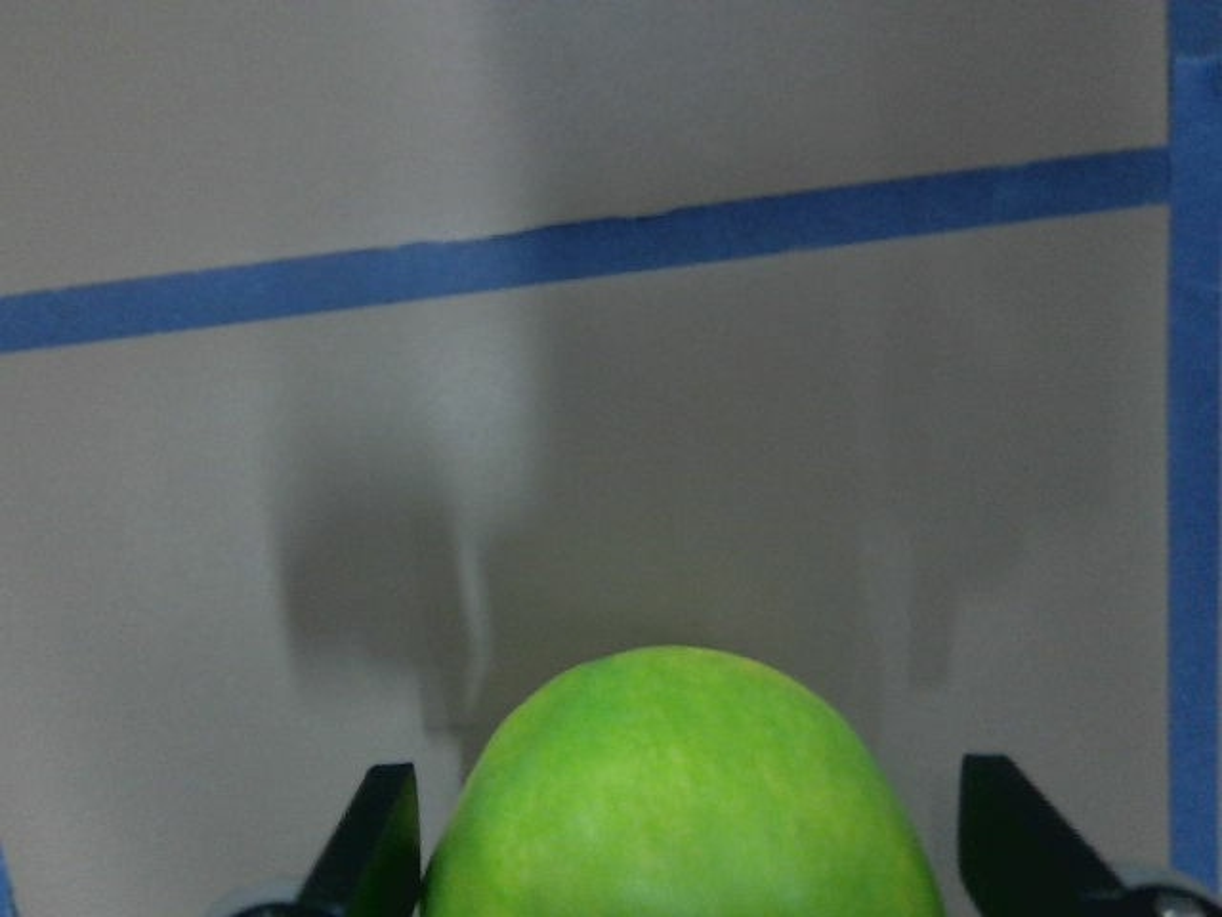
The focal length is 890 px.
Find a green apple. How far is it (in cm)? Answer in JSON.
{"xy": [669, 782], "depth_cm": 13.4}
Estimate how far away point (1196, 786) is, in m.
0.179
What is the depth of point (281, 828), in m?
0.177
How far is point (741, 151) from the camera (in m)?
0.155
